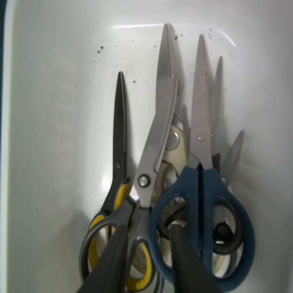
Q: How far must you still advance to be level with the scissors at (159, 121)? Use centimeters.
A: ~6 centimeters
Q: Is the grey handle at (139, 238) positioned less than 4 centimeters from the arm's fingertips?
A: yep
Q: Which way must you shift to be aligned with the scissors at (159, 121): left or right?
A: right
